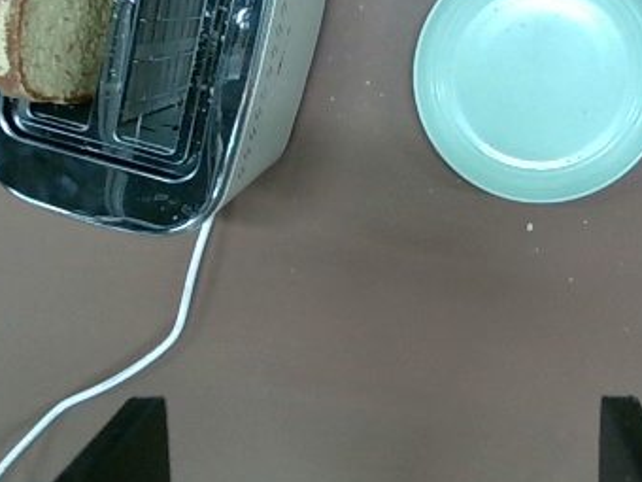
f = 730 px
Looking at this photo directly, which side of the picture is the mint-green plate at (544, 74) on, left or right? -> Right.
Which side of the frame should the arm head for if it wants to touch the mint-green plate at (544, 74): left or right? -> Right.
